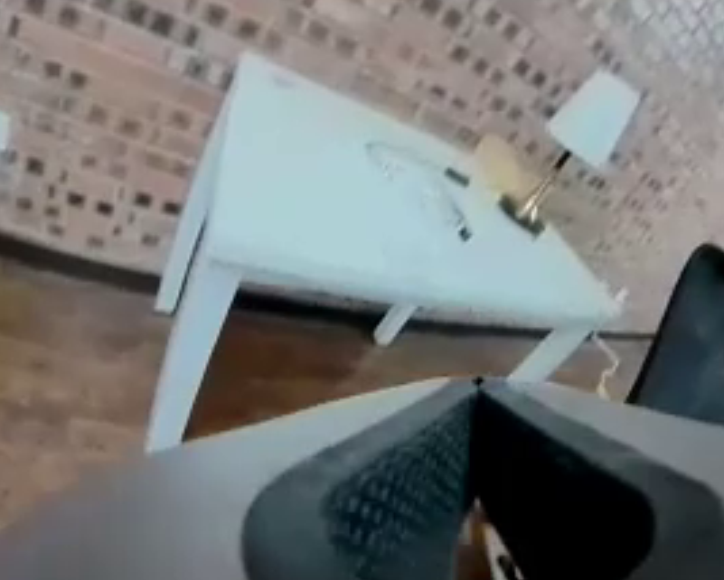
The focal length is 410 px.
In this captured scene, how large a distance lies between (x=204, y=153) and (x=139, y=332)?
1.702ft

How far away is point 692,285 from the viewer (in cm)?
59.9

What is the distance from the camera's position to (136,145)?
892 millimetres

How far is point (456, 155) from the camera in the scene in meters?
1.01

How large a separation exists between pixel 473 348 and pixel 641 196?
989 mm

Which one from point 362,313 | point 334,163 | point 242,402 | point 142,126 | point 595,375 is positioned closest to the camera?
point 334,163

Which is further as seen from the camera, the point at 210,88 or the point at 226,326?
the point at 226,326

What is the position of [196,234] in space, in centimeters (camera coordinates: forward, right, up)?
(103.3, -41.6, 12.6)

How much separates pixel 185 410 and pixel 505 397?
0.65 meters

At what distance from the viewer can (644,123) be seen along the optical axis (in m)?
1.14

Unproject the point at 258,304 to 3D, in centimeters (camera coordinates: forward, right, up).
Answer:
(134.2, -32.4, -5.1)

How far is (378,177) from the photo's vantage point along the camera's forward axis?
67.6 centimetres

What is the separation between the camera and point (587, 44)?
2.887ft

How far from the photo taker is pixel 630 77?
98.4 centimetres

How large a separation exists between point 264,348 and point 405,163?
76.2 cm

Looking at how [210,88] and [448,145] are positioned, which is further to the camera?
[448,145]

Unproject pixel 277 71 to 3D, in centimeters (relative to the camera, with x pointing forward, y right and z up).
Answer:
(79.7, -19.7, 44.8)

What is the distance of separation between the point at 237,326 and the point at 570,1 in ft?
4.39

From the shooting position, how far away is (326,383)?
4.295 feet

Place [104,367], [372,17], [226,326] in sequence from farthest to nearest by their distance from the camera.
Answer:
1. [226,326]
2. [104,367]
3. [372,17]

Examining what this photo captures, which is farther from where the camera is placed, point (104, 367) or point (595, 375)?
point (595, 375)

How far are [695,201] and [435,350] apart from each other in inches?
59.71

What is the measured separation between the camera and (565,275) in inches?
30.33
